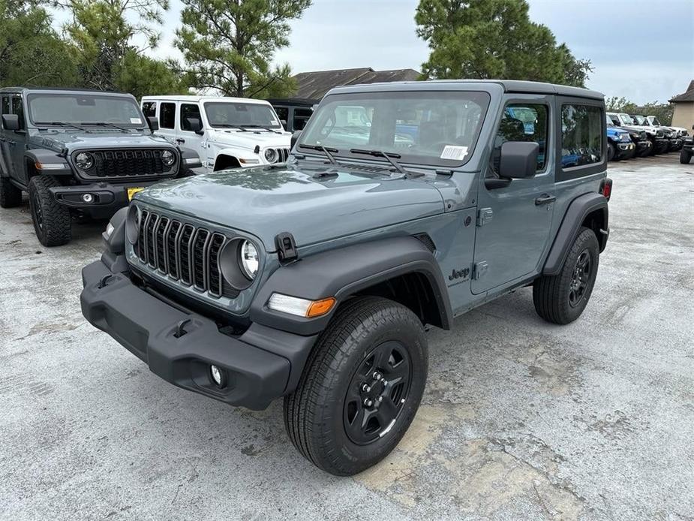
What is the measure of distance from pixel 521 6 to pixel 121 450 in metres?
21.8

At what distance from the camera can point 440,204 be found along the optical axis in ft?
9.03

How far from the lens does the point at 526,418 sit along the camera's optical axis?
118 inches

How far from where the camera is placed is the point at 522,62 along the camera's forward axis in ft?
65.6

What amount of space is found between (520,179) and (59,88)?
22.1 ft

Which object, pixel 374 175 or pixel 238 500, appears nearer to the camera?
pixel 238 500

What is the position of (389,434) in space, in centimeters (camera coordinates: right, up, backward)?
(21, -84, -254)

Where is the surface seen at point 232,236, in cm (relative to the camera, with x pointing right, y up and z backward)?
(-48, 10, -223)

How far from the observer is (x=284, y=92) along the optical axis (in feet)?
49.9

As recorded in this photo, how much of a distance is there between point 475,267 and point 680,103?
49.4 metres

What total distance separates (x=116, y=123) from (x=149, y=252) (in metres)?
5.41

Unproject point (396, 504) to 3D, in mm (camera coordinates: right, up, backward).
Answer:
(218, -1075, -2314)

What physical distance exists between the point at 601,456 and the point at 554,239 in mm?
1631

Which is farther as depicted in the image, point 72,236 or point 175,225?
point 72,236

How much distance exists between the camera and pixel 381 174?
302 centimetres

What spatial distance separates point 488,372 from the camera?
3.52 metres

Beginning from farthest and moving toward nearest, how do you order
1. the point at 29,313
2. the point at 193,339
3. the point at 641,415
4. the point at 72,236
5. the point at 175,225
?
the point at 72,236, the point at 29,313, the point at 641,415, the point at 175,225, the point at 193,339

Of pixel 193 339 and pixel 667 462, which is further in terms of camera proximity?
pixel 667 462

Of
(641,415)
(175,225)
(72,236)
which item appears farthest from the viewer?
(72,236)

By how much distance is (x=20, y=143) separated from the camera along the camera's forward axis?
6.94 m

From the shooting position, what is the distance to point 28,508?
2254 mm

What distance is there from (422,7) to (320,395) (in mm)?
21745

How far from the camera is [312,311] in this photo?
205cm
